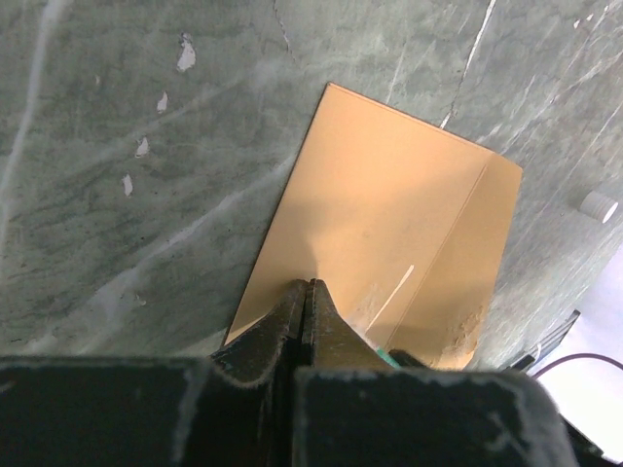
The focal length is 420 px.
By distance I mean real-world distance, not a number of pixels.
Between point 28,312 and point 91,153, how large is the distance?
40 mm

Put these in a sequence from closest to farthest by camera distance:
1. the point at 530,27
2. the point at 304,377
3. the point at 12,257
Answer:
the point at 304,377 → the point at 12,257 → the point at 530,27

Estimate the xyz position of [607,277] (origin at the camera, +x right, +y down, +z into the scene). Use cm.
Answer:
(49.8, 7.4, 68.4)

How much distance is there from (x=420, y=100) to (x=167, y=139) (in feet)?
0.279

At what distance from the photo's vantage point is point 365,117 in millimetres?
126

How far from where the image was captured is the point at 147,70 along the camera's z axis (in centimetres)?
8.3

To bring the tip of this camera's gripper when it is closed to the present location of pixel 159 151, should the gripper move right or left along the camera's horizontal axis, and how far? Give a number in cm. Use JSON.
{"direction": "left", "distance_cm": 3.2}

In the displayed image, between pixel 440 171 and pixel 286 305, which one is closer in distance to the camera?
pixel 286 305

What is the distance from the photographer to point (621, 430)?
2.271 ft

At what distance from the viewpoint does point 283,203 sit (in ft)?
0.407

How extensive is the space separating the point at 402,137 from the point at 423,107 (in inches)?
0.49

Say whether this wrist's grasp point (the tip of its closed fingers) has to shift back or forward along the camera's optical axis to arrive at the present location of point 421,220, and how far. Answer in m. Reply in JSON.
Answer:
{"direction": "forward", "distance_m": 0.028}

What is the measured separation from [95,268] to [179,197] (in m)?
0.025

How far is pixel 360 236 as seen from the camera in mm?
156

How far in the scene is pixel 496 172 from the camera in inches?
7.45

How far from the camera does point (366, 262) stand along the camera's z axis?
168mm

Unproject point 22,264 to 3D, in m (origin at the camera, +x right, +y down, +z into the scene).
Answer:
(-0.060, 0.006, 0.088)

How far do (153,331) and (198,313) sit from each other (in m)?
0.014

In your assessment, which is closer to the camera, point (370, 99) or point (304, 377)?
point (304, 377)

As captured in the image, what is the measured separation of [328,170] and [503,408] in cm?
10.2

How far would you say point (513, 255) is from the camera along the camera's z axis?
0.296 m

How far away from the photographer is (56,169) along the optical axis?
3.25 inches

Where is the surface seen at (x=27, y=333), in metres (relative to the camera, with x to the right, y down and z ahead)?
(-0.065, 0.023, 0.097)

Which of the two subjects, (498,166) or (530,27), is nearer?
(530,27)

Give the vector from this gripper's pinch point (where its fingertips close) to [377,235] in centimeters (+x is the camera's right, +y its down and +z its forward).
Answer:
(2.7, -1.7, 1.3)

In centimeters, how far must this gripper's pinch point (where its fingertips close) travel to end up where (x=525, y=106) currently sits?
13.0

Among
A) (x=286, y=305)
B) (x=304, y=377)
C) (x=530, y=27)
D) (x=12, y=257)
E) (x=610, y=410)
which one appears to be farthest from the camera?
(x=610, y=410)
